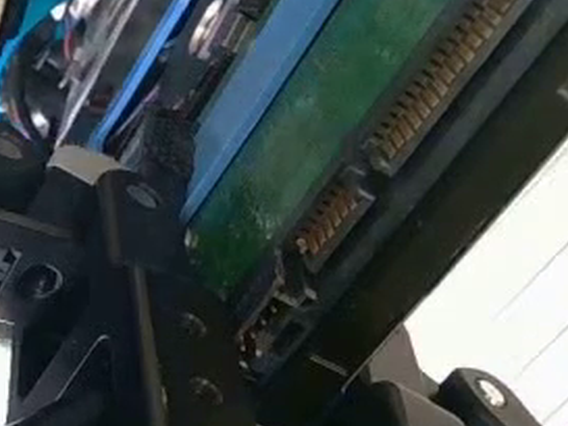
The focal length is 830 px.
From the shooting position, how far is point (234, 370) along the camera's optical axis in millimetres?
88

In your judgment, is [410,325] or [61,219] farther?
[410,325]

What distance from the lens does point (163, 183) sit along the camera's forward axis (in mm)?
128

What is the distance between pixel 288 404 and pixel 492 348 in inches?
14.98

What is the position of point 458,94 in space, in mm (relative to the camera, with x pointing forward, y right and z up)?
(95, 19, 13)

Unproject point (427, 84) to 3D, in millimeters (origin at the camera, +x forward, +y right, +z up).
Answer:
(98, 16, 15)

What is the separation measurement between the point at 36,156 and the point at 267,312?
0.038 meters

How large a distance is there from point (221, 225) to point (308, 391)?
0.029 meters

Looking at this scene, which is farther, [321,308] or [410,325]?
[410,325]

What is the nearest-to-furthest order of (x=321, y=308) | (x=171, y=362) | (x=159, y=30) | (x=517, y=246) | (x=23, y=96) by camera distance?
(x=171, y=362) < (x=321, y=308) < (x=159, y=30) < (x=23, y=96) < (x=517, y=246)

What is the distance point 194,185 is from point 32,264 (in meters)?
0.036

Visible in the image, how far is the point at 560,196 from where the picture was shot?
0.428 meters

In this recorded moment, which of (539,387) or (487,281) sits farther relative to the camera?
(539,387)

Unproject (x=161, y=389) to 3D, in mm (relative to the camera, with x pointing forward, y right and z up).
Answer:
(78, -12, -17)

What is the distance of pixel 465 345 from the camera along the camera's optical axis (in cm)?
46.7

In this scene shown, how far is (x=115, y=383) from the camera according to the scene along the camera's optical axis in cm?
8.4

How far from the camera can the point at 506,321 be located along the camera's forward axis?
46.3 cm

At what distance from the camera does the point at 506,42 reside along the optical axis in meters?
0.092

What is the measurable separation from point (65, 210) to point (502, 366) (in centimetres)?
40.9

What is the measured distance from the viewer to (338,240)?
0.104m

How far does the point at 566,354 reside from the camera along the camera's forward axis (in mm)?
484

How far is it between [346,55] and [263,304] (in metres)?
0.036

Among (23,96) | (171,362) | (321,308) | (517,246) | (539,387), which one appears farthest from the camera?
(539,387)
